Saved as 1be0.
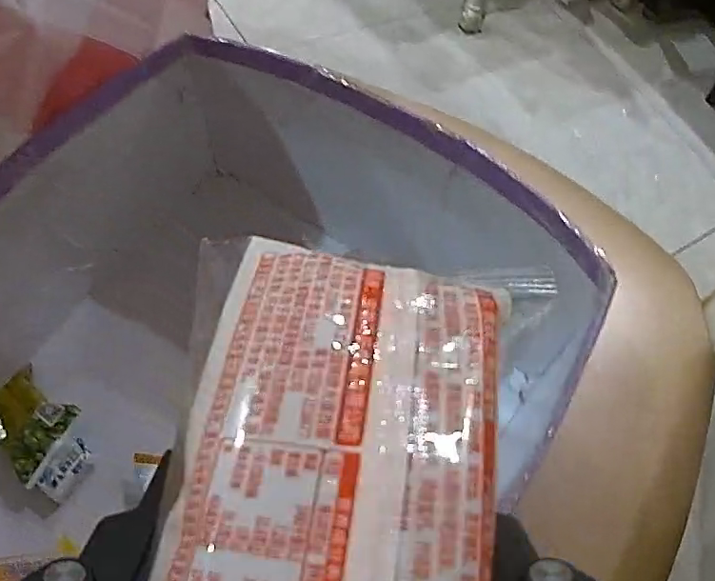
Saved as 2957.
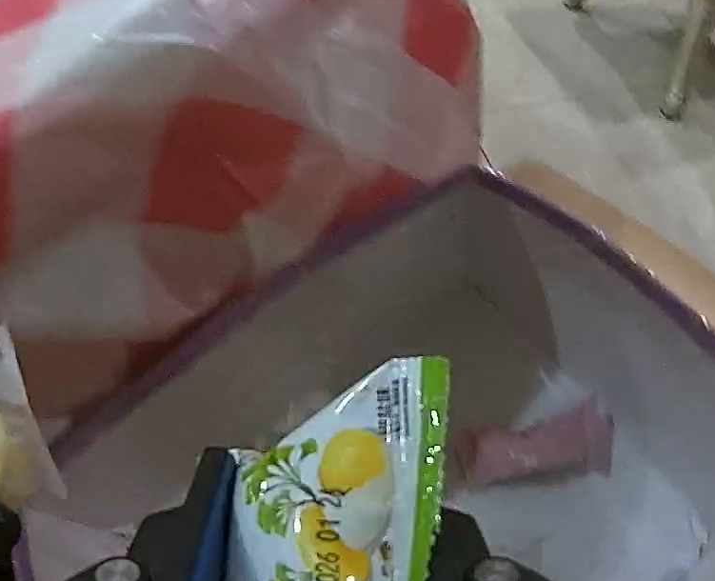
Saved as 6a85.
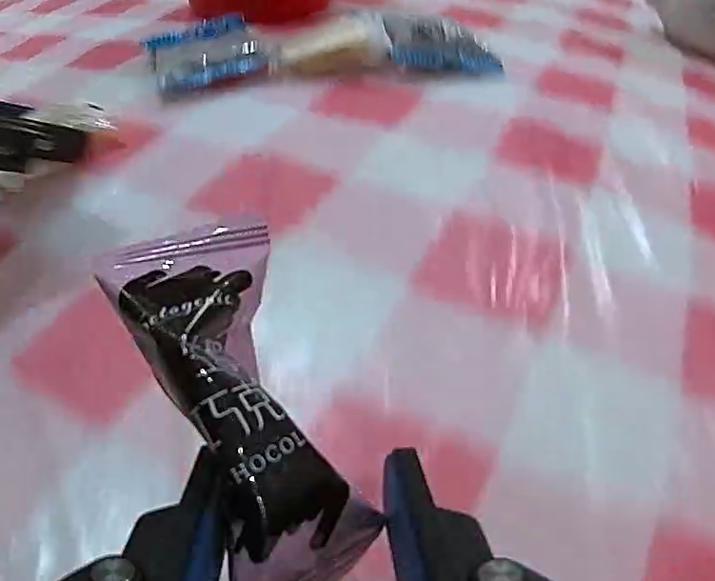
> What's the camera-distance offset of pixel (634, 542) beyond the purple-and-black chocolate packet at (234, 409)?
In this image, pixel (634, 542) is behind the purple-and-black chocolate packet at (234, 409) by roughly 0.049m.
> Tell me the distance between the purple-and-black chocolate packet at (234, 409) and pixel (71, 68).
The purple-and-black chocolate packet at (234, 409) and pixel (71, 68) sit about 0.412m from each other.
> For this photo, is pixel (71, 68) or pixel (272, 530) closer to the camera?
Depth-wise, of pixel (71, 68) and pixel (272, 530), the nearer is pixel (272, 530).
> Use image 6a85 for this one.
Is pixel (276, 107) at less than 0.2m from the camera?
nope
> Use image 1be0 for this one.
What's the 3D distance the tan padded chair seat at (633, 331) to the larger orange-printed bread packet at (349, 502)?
From the tan padded chair seat at (633, 331) to the larger orange-printed bread packet at (349, 502) it is 0.334m.
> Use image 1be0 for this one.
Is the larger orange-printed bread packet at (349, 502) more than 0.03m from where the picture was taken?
yep
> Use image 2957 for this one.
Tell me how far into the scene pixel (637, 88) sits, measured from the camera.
From the lens, pixel (637, 88) is about 1.235m away.
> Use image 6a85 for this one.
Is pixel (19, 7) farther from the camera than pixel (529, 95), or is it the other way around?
Of pixel (19, 7) and pixel (529, 95), the more distant from the viewpoint is pixel (19, 7).
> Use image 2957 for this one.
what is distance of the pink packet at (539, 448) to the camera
The distance from the camera to the pink packet at (539, 448) is 0.306m.
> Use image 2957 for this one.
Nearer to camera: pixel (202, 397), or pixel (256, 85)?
For pixel (202, 397) versus pixel (256, 85), closer to the camera is pixel (256, 85).
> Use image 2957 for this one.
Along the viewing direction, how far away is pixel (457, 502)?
The range from the camera to pixel (457, 502) is 0.310m.
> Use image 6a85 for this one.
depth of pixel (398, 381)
Along the camera's viewing axis, pixel (398, 381) is 0.192m out.
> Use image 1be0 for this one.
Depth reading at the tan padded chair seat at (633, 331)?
The camera sees the tan padded chair seat at (633, 331) at a depth of 0.354m.
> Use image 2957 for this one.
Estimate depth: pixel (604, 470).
Measured from the camera, pixel (604, 470) is 0.304m away.
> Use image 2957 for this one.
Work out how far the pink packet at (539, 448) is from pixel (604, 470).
The distance of the pink packet at (539, 448) from pixel (604, 470) is about 0.044m.
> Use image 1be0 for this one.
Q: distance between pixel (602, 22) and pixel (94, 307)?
Pixel (94, 307) lies at a distance from pixel (602, 22) of about 1.499m.
